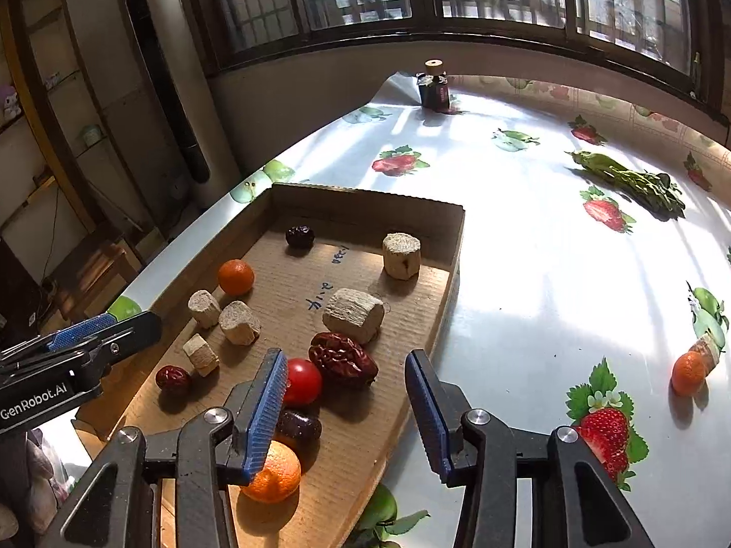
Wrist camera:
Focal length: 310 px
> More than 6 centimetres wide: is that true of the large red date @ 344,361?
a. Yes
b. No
b
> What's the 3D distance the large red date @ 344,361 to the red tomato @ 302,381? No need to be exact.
3 centimetres
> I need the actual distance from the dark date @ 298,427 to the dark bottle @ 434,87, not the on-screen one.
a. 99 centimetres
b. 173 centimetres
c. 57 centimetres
c
